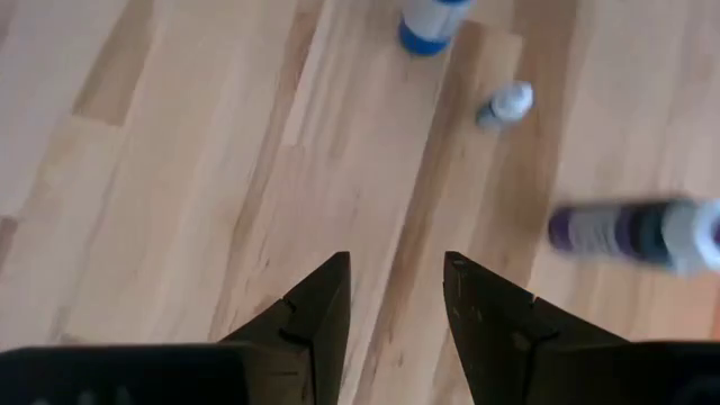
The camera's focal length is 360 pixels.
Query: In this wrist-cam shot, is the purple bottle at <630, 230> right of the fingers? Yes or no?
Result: Yes
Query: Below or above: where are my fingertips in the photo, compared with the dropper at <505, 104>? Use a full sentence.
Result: The fingertips appear below the dropper at <505, 104> in the photo.
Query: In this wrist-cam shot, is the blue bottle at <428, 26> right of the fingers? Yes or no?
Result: Yes
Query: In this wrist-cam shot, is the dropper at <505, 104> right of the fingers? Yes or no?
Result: Yes
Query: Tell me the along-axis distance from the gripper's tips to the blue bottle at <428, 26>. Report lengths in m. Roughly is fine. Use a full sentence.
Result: The approach depth from the fingertips to the blue bottle at <428, 26> is about 0.12 m.
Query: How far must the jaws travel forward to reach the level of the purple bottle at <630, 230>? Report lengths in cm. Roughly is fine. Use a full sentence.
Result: Along the tool axis, the purple bottle at <630, 230> sits beyond the tool tip by 6 cm.
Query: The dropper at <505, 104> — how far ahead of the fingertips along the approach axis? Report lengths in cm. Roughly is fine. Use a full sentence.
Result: The remaining forward travel before the fingers are even with the dropper at <505, 104> is 11 cm.
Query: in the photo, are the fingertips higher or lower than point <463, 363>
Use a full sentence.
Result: The fingertips are higher in the photo.
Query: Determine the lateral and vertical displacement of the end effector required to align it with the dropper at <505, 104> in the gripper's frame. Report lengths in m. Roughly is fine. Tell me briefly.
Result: Shift 0.07 m to the right and 0.04 m up.
